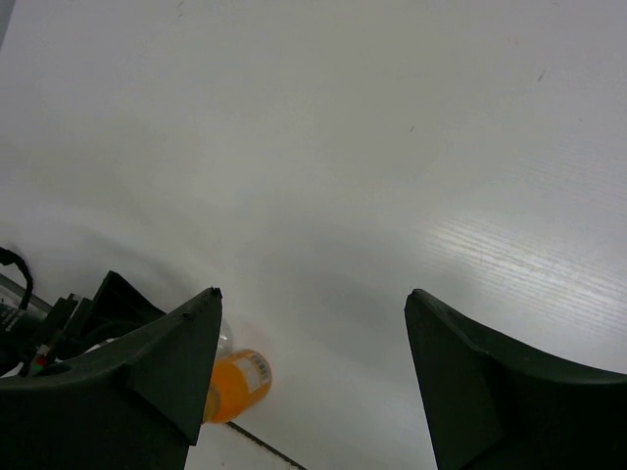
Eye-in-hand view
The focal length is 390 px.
What advance is still needed to bring the fingertips level with the small orange bottle? Roughly is fine.
~3 in
Side offset from my fingertips to the small orange bottle? Roughly is fine.
3 in left
